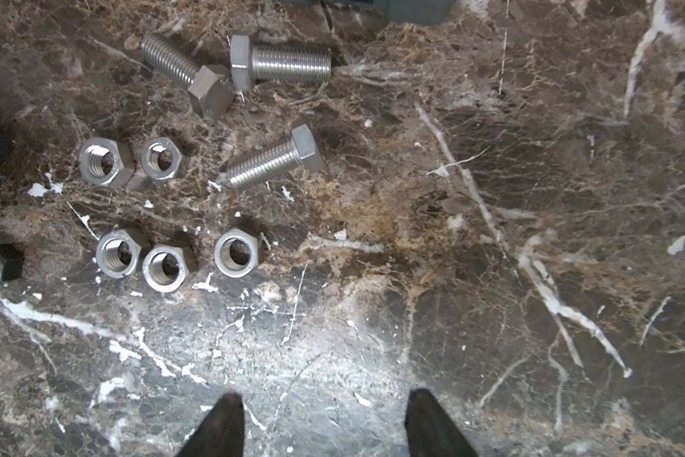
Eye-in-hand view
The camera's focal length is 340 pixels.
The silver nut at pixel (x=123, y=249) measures 2.5 cm across.
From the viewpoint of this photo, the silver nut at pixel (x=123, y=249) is 19.2 cm away.
